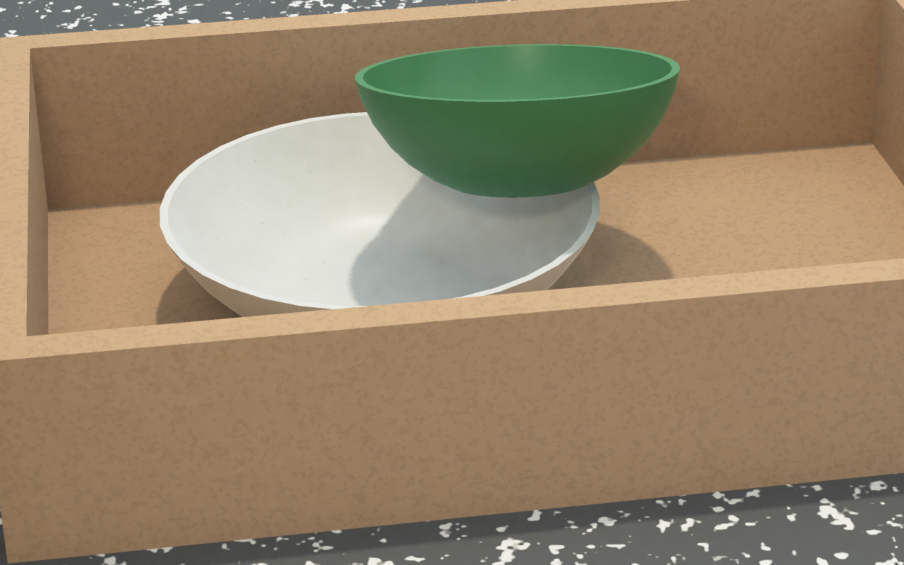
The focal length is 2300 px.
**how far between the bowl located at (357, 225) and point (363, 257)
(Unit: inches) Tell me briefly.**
As the crow flies, the bowl located at (357, 225) to point (363, 257) is 0.8 inches.

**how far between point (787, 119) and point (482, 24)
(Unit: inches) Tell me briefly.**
As the crow flies, point (787, 119) to point (482, 24) is 5.6 inches.

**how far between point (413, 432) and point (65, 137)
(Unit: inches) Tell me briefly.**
As the crow flies, point (413, 432) to point (65, 137) is 10.6 inches.

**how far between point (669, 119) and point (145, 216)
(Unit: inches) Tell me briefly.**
As the crow flies, point (669, 119) to point (145, 216) is 8.8 inches.

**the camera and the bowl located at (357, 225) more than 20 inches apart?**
yes

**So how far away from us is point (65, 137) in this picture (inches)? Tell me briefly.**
From the lens, point (65, 137) is about 37.0 inches away.

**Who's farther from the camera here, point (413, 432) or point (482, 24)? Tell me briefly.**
From the camera's viewpoint, the farther of point (413, 432) and point (482, 24) is point (482, 24).

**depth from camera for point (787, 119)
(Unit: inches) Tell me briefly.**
Relative to the camera, point (787, 119) sits at a depth of 38.8 inches.

